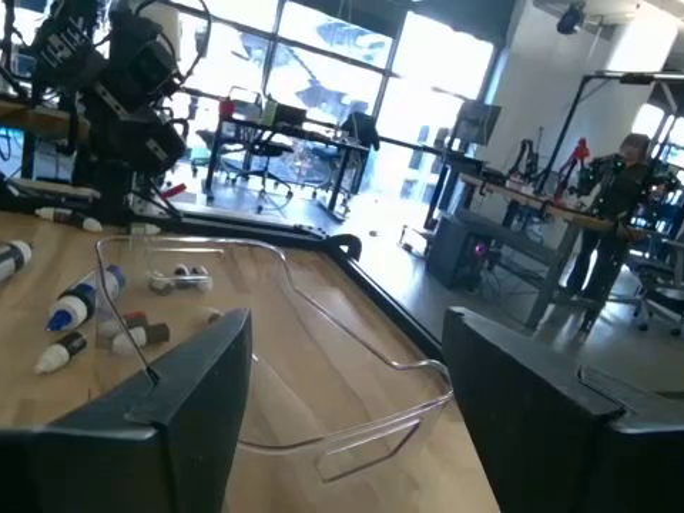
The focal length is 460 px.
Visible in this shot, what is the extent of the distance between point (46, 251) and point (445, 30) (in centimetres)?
481.8

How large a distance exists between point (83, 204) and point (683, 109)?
221.20 inches

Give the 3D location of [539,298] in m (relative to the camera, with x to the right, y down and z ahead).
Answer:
(1.376, 0.294, 3.336)

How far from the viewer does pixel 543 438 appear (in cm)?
7.1

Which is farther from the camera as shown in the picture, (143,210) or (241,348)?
(143,210)

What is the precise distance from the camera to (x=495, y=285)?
4.05 m

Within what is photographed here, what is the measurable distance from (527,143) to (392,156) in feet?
4.17

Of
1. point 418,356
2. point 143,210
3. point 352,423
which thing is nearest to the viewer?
point 352,423

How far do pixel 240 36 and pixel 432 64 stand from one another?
74.99 inches

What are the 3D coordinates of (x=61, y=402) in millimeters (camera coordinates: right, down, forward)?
(-203, 106, 325)

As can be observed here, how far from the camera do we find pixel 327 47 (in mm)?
4371

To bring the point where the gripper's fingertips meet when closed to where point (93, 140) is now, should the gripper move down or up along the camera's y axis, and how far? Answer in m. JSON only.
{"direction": "up", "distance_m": 0.179}

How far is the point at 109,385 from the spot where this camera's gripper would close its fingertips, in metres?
0.32

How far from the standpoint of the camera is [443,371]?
532mm

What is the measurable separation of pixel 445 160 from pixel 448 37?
1365 mm

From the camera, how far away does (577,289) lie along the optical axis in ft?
12.66

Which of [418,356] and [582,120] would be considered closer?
[418,356]

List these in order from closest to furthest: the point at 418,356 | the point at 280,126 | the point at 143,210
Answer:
the point at 418,356 < the point at 143,210 < the point at 280,126

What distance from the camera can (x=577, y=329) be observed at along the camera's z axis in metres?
3.76

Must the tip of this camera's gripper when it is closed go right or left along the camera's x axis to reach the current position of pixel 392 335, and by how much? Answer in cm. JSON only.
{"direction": "right", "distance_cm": 5.9}

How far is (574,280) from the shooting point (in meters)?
3.82

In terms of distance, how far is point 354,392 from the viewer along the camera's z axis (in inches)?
17.58

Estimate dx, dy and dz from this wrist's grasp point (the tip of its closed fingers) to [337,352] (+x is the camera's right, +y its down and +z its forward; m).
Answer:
(-0.010, 0.087, 0.402)

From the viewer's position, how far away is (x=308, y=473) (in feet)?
1.08

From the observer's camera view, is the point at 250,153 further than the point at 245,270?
Yes

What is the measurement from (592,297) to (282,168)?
286.1 cm

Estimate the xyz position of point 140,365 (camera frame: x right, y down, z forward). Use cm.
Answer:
(-17.3, 9.4, 39.0)
